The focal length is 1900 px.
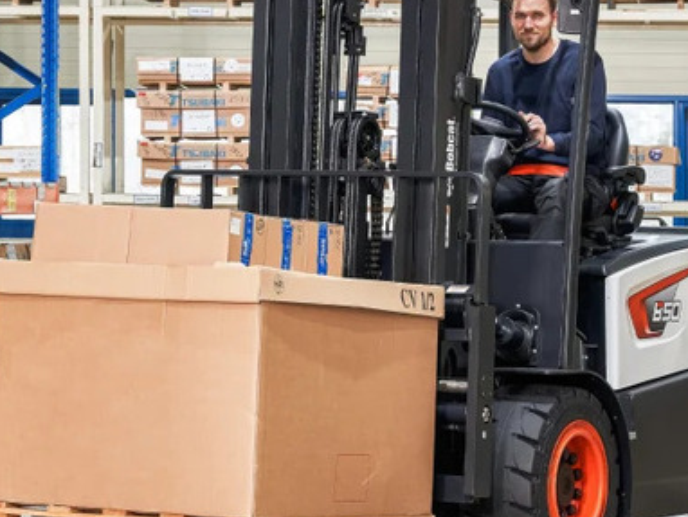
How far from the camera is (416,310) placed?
21.1ft

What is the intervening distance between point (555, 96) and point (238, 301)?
1.99 meters

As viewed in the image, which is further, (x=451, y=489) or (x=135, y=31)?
(x=135, y=31)

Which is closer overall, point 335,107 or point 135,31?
point 335,107

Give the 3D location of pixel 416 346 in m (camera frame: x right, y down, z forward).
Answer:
(0.25, 0.30, 6.48)

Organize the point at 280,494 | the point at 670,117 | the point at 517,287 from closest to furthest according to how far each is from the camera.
the point at 280,494
the point at 517,287
the point at 670,117

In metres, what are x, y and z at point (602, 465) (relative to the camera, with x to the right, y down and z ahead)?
(0.96, 0.77, 7.08)

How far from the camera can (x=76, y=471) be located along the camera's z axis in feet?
20.2

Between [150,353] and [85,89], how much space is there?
31.4ft

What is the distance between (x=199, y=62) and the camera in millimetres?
15048

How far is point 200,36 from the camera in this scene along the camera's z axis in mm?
17111

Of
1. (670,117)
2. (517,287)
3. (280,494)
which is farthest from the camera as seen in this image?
(670,117)

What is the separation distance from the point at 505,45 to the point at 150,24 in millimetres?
9091

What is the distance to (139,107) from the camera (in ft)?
49.8

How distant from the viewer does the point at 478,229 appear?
665 cm

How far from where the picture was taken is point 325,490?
6.18 m

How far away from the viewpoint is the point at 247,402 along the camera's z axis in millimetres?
5899

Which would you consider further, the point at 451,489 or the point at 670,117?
the point at 670,117

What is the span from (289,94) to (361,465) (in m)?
1.56

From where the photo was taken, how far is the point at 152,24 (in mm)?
16877

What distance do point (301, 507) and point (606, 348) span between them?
1.69 metres

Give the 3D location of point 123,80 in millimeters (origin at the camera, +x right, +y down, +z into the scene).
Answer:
(-1982, -1602, 17061)

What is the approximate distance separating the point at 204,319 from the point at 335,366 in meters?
0.48
